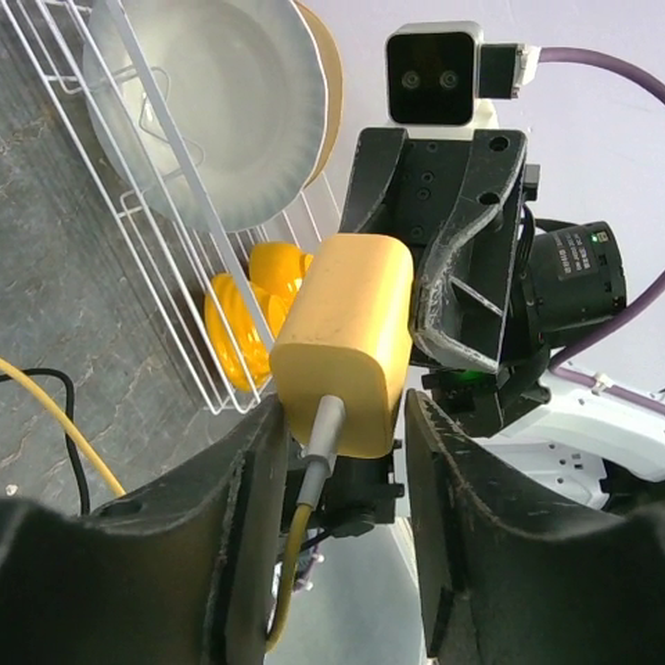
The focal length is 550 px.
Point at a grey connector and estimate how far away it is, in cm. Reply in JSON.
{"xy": [320, 456], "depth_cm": 11.7}
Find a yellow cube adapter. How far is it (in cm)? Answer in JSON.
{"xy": [341, 345], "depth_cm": 11.7}
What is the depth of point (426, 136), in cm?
26.1
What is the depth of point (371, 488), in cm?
49.2
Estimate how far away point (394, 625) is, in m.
0.802
